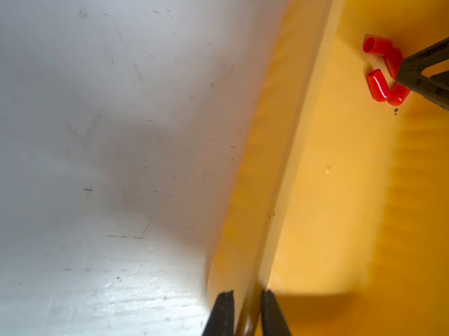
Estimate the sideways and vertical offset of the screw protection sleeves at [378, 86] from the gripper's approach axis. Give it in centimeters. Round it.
Move the gripper 10cm right and 5cm up.
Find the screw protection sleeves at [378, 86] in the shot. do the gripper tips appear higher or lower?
The gripper tips are lower in the shot.
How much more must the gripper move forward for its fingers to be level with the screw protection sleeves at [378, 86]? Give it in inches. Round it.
Approximately 5in.
